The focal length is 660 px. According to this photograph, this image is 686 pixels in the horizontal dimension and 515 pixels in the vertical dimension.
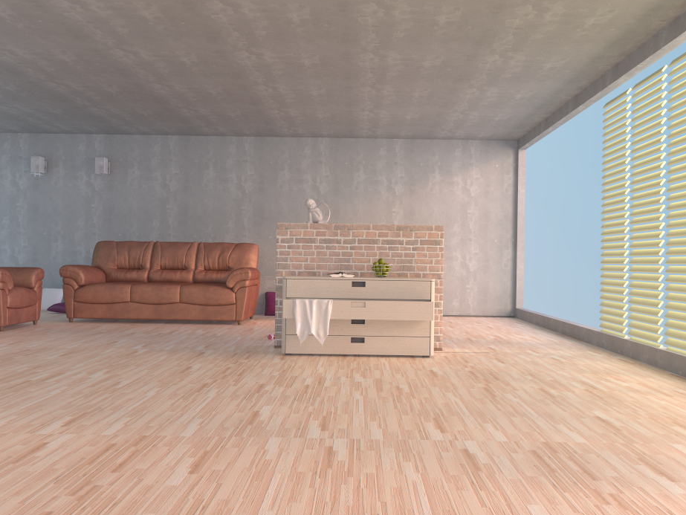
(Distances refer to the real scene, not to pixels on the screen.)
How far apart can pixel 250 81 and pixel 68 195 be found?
421cm

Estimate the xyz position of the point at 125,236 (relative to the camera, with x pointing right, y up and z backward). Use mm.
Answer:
(-3045, 291, -9290)

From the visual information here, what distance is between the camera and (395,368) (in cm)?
454

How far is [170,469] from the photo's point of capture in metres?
2.30

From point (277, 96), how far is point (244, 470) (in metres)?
5.28

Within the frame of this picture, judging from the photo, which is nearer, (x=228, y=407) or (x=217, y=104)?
(x=228, y=407)

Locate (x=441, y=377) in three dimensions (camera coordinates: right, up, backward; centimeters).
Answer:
(64, -77, -423)

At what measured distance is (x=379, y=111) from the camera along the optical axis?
759 cm

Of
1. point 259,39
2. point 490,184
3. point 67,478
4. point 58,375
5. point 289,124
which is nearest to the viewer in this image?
point 67,478

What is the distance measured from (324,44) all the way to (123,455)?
3.79 m

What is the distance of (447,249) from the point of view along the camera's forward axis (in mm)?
9180

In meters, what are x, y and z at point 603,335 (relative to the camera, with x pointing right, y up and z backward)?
(2.32, -0.70, -5.82)

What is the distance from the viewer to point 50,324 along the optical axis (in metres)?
7.31

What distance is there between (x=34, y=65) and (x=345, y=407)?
4630 millimetres

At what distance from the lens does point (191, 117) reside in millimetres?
8063

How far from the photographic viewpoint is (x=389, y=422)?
3.01m

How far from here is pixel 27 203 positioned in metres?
9.32

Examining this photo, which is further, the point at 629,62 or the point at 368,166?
the point at 368,166

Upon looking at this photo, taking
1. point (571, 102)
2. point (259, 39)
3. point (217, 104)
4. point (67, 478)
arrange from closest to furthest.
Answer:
1. point (67, 478)
2. point (259, 39)
3. point (571, 102)
4. point (217, 104)

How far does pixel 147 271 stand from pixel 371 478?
6.47 metres

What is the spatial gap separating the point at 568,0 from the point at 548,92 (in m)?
2.36

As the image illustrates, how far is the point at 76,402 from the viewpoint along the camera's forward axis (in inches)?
132
